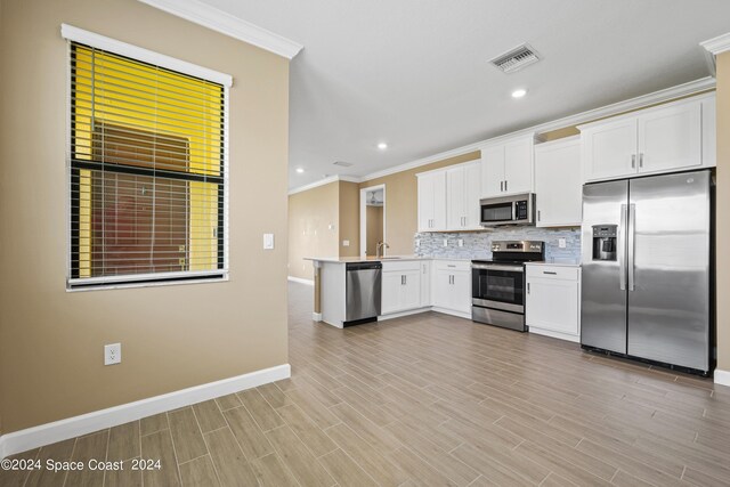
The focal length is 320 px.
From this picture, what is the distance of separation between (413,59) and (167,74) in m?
1.98

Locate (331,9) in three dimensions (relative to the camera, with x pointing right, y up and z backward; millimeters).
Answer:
(-236, 1638, -2240)

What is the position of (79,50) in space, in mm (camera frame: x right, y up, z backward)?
(-1718, 1159, -1922)

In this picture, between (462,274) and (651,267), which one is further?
(462,274)

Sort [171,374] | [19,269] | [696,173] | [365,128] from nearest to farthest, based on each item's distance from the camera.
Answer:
[19,269] → [171,374] → [696,173] → [365,128]

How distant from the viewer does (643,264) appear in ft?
9.98

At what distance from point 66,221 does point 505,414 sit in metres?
2.99

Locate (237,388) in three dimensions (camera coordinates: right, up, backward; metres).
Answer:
(-0.98, -1.11, -2.45)

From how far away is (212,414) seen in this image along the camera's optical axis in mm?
2135

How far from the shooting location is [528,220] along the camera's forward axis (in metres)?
4.25

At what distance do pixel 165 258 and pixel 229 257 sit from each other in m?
0.41

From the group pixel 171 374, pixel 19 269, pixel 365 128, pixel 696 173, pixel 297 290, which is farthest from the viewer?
pixel 297 290

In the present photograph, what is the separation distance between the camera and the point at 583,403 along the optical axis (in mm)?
2299

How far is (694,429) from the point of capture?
1.98m

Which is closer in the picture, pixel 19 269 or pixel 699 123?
pixel 19 269

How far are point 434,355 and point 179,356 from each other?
90.7 inches

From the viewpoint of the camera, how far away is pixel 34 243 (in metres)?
1.80

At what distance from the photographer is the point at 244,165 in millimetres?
2492

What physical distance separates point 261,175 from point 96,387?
1.76 metres

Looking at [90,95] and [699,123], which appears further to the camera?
[699,123]

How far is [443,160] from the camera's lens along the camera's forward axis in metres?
5.90

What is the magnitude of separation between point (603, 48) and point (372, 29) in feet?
6.43

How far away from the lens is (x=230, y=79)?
7.85ft
